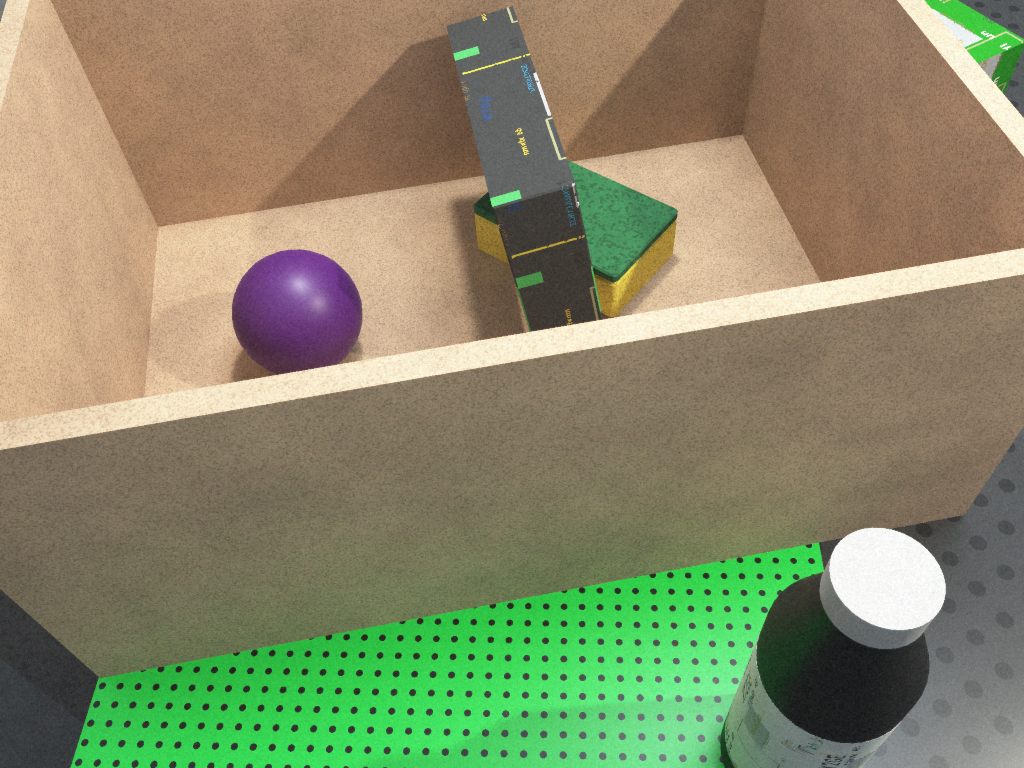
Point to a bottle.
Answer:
(838, 658)

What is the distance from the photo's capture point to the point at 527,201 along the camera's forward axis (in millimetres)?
398

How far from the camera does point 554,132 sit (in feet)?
1.378

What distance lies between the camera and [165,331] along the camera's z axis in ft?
1.741

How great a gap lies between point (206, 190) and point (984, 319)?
0.440 metres

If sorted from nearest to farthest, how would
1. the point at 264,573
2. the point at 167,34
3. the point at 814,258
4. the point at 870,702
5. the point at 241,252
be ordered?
the point at 870,702 < the point at 264,573 < the point at 167,34 < the point at 814,258 < the point at 241,252

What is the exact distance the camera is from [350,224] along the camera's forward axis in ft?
1.894

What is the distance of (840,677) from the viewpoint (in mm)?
267

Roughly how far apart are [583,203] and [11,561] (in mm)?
336

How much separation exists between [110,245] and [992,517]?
0.459 m

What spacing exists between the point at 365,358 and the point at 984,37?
406 millimetres

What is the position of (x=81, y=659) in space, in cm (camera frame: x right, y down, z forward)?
(-18.2, 11.6, 39.4)

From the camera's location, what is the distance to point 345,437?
0.305m

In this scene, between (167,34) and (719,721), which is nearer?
(719,721)

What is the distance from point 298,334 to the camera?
1.504 ft

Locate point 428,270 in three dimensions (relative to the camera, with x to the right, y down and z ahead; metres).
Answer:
(-0.049, -0.067, 0.549)

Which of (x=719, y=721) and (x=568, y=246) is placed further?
(x=568, y=246)

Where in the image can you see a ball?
(296, 312)

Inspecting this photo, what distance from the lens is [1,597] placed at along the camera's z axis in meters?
1.448
